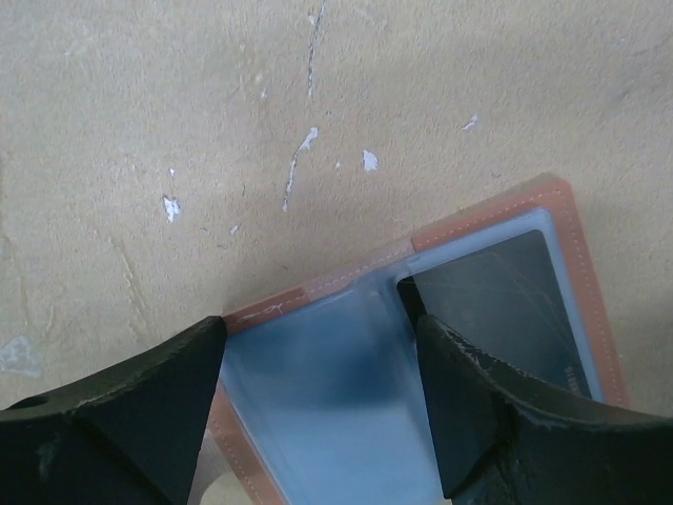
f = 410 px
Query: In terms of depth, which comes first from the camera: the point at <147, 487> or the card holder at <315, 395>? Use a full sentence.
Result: Of the point at <147, 487> and the card holder at <315, 395>, the shallower in depth is the point at <147, 487>.
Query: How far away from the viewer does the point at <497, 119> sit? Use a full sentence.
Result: The estimated depth of the point at <497, 119> from the camera is 0.140 meters.
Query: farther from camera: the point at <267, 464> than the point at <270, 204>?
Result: Yes
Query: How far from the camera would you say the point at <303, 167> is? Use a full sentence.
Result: The camera sees the point at <303, 167> at a depth of 0.141 meters.
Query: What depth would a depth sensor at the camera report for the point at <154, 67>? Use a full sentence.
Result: The point at <154, 67> appears at a camera distance of 0.131 meters.
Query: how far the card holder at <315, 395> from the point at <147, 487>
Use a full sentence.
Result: The distance separating the card holder at <315, 395> and the point at <147, 487> is roughly 0.082 meters.
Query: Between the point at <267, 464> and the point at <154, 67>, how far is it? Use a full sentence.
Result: The point at <267, 464> lies at a distance from the point at <154, 67> of about 0.156 meters.
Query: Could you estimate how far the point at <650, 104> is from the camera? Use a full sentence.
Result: Seen from the camera, the point at <650, 104> lies at a depth of 0.140 meters.
